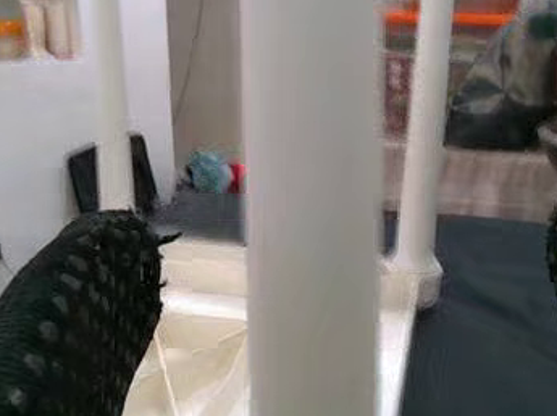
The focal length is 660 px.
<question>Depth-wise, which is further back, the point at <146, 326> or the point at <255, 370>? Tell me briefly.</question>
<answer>The farther one is the point at <255, 370>.</answer>
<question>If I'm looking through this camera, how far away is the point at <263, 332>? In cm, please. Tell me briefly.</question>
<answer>Approximately 13.7 cm.</answer>
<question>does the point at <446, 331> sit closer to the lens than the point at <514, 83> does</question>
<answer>Yes.</answer>
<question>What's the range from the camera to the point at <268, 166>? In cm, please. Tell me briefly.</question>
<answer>12.6 cm or so.</answer>
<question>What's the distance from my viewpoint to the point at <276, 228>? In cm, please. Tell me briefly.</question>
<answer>Close to 12.9 cm.</answer>
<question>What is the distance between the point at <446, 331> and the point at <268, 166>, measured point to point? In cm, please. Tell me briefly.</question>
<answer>That's roughly 50.1 cm.</answer>
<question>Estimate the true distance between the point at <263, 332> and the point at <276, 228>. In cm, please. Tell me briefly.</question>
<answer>Somewhere around 2.4 cm.</answer>
